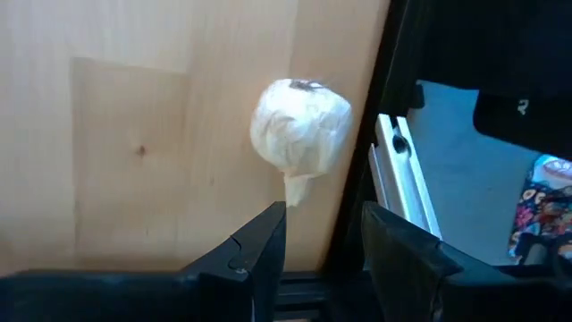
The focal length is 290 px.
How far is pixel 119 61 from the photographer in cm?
13.0

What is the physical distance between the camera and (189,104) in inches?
5.66

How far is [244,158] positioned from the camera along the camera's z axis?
16.1 centimetres

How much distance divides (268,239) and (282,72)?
0.331 ft

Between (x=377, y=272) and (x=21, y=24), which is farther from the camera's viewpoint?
(x=21, y=24)

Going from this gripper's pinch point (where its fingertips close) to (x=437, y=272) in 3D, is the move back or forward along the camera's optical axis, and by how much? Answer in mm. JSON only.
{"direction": "back", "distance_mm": 52}

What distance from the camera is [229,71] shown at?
143mm

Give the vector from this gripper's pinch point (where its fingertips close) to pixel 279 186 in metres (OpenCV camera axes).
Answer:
(-0.016, -0.006, 0.062)

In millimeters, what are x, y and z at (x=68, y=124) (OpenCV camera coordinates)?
(-102, -18, 133)

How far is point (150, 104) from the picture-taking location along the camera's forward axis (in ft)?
0.46

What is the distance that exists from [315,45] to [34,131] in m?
0.14

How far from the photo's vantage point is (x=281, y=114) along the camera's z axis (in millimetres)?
124

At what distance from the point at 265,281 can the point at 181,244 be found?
0.11m

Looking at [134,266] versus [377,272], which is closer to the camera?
[377,272]

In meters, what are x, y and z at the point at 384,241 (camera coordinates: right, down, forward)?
(0.026, 0.021, 0.077)

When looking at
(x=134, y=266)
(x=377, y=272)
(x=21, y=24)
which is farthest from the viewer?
(x=134, y=266)

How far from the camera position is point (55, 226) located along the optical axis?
0.15m

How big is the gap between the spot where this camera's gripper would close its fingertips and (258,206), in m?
0.07

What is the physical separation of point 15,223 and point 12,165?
0.03m

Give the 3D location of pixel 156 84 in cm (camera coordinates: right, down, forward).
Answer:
(-6.3, -3.8, 13.7)

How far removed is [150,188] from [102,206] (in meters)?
0.03

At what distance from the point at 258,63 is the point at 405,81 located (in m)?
0.09

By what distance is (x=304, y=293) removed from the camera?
7.39 inches

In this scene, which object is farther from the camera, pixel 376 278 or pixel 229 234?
pixel 229 234

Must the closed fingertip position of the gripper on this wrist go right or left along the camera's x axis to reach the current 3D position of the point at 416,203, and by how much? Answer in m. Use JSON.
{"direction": "right", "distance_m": 0.059}

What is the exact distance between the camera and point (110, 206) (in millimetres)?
151

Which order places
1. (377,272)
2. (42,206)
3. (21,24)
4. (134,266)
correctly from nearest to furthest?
(377,272) < (21,24) < (42,206) < (134,266)
